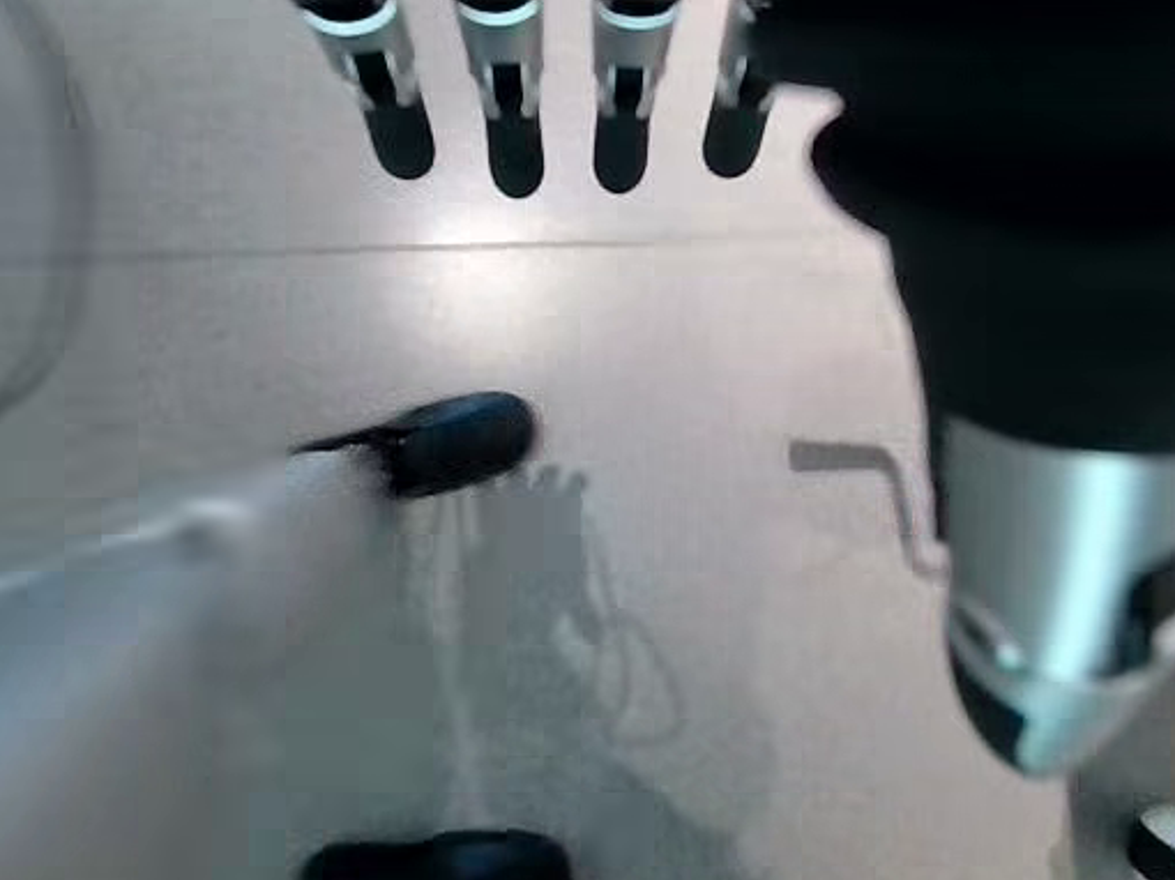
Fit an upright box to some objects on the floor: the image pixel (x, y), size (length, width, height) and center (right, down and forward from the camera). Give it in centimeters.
- black shoe: [480, 436], [17.1, 6.6, 2.6], [-12.5, 0.9, 54.9] cm

